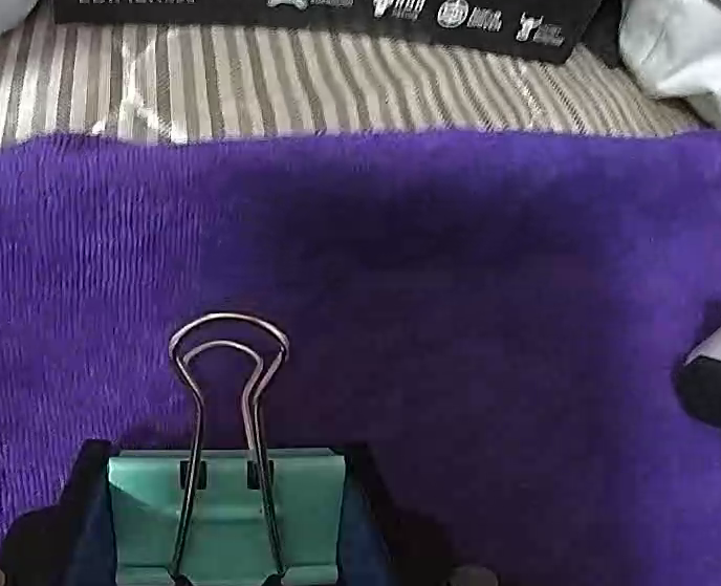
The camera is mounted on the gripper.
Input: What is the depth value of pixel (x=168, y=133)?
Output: Around 7.0 inches
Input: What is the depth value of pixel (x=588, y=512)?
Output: Around 5.8 inches
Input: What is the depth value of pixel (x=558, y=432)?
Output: Around 6.2 inches
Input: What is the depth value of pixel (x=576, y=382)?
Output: Around 6.6 inches
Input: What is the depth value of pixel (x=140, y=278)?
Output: Around 5.2 inches
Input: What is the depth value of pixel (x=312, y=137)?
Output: Around 5.5 inches
